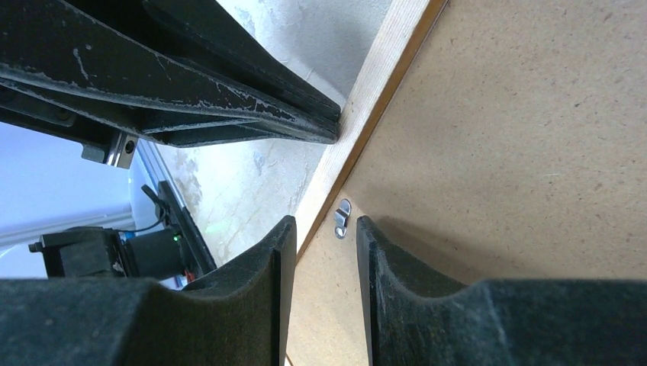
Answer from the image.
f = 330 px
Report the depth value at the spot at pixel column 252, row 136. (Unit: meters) The spot at pixel column 252, row 136 sits about 0.152 m away.
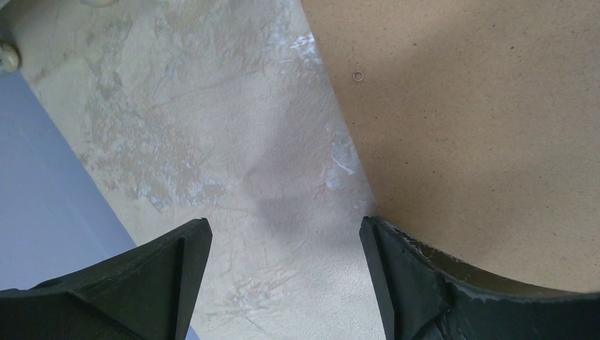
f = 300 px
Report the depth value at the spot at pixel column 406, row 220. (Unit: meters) The spot at pixel column 406, row 220 sits about 0.144 m away.
